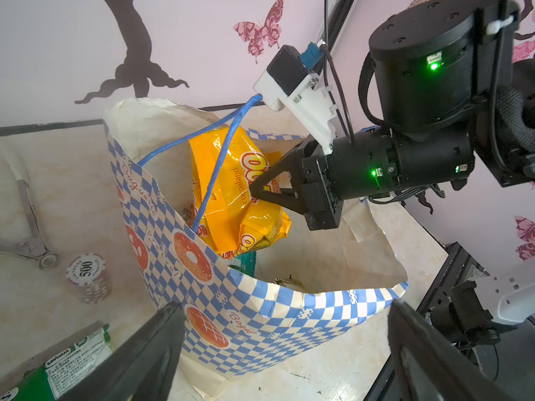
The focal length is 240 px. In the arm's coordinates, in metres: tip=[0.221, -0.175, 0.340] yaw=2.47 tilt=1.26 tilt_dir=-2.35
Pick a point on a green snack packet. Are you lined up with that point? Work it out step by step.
Green snack packet: pixel (45, 382)
Where the gripper would land if lowered straight down: (204, 397)
Error right in the image ≈ -0.173 m
Error up in the image ≈ 0.007 m
Image right, in the arm's axes = (cos(yaw), sin(yaw)) = (cos(2.47), sin(2.47)) = (-0.783, 0.622)
Image up, in the arm's axes = (-sin(yaw), cos(yaw)) = (-0.622, -0.783)
Move = error right × image right + error up × image up = -0.173 × (-0.783, 0.622) + 0.007 × (-0.622, -0.783) = (0.131, -0.113) m
Target = tip + move = (0.221, -0.175) + (0.131, -0.113) = (0.352, -0.288) m
Length of the move = √(0.131² + (-0.113)²) = 0.173 m
Lined up (within 0.02 m)? 0.173 ≥ 0.02, so no
